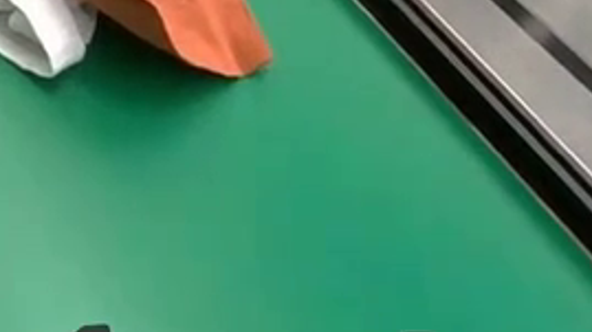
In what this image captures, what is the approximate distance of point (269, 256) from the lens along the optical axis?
36.3 cm

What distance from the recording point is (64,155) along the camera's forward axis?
14.08 inches

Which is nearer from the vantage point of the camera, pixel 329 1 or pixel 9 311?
pixel 9 311

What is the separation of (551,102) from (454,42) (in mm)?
1746

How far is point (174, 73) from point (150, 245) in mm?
115

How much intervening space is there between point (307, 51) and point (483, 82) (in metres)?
0.110

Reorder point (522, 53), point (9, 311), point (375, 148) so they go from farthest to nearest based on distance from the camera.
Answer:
point (522, 53)
point (375, 148)
point (9, 311)

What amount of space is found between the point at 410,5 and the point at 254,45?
0.122 metres

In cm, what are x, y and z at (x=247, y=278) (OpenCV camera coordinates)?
(-2.5, 5.6, 35.2)

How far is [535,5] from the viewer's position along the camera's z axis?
2.379 m

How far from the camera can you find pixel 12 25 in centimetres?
37.8

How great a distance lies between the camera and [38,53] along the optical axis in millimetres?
382

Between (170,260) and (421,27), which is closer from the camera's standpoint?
(170,260)

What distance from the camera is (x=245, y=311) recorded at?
34.1cm

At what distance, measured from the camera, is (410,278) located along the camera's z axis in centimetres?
38.3

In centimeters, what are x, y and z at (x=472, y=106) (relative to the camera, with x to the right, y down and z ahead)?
(10.5, -3.5, 46.3)

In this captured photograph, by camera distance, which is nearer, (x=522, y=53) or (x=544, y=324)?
(x=544, y=324)

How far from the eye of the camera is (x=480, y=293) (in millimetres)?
391

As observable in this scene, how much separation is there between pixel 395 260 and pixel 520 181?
0.357ft

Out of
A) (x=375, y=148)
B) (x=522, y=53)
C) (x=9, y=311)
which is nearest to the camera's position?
(x=9, y=311)

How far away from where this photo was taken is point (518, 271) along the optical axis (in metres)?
0.407

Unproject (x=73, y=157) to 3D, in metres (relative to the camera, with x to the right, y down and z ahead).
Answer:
(-0.114, -0.005, 0.359)

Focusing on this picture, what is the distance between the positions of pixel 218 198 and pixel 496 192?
0.548 feet
